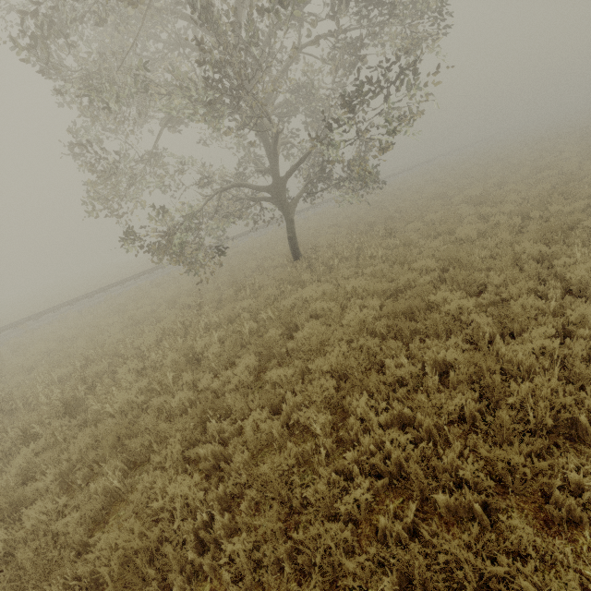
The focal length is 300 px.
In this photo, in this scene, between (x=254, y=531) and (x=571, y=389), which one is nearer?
(x=254, y=531)

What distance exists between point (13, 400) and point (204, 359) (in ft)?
17.6

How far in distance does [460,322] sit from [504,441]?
2.72 m

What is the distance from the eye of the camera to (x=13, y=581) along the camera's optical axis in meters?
3.87

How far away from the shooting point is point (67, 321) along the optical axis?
55.1 ft

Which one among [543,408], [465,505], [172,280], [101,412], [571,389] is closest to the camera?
[465,505]

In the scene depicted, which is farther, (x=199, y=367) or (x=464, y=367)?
(x=199, y=367)

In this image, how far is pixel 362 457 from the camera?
3773 millimetres

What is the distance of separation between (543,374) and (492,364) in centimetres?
68

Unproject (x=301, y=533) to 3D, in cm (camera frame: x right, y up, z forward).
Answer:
(6, -229, 285)

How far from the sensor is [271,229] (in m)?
27.2

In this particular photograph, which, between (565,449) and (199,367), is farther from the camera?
(199,367)

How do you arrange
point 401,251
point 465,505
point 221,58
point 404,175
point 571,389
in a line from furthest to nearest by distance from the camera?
point 404,175, point 401,251, point 221,58, point 571,389, point 465,505

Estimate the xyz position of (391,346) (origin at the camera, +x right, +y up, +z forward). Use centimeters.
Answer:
(181, -97, 560)

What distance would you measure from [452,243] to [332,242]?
205 inches

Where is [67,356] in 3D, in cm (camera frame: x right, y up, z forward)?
(-850, -229, 1104)

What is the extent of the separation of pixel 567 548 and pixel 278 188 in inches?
478

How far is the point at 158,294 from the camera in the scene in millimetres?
16141

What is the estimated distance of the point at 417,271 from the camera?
8.48m

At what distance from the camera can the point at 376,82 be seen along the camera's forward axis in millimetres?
8398

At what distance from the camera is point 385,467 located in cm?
355

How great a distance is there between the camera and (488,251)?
8289 mm

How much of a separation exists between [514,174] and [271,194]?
14617 millimetres
